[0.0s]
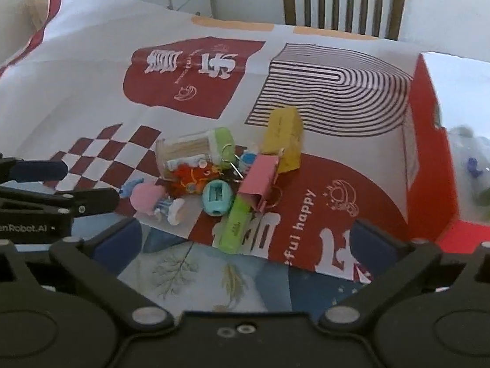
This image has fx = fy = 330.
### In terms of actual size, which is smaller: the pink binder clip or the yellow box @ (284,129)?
The pink binder clip

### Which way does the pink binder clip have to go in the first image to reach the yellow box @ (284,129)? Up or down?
Up

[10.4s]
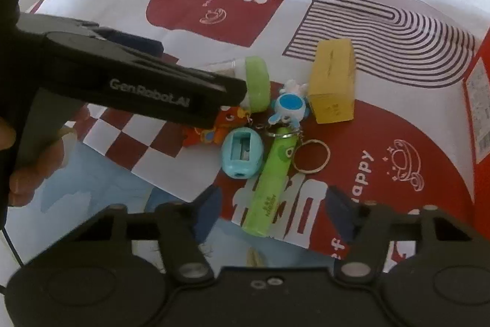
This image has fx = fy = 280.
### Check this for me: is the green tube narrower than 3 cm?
Yes

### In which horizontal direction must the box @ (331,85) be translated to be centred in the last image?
Left

